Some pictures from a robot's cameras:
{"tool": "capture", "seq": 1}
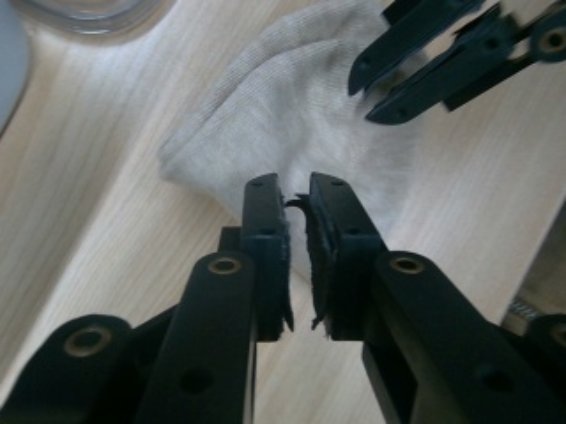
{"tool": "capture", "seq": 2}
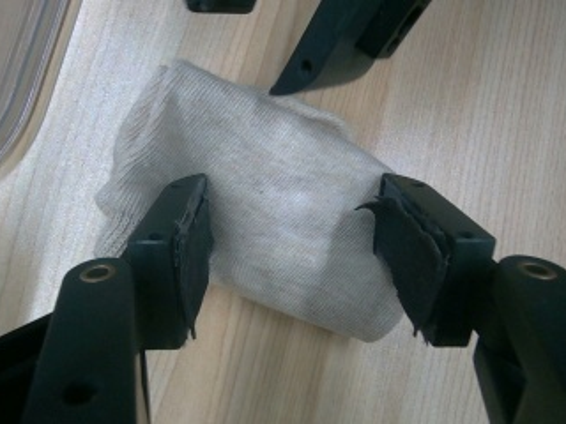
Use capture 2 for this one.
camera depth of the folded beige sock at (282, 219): 9.9 cm.
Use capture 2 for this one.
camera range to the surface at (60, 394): 4.5 cm.
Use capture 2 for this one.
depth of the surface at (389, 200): 9.2 cm.
